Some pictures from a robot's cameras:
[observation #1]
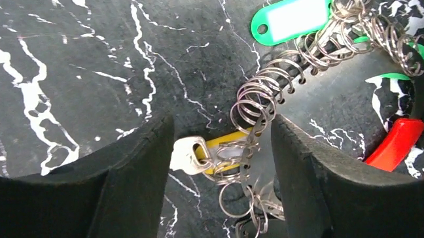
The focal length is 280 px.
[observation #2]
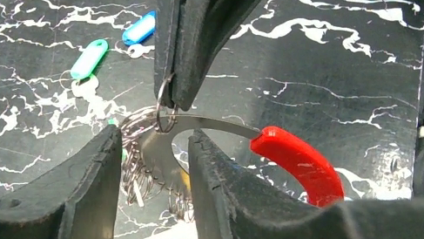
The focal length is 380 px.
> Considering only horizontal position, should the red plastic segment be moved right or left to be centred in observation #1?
left
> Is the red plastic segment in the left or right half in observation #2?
right
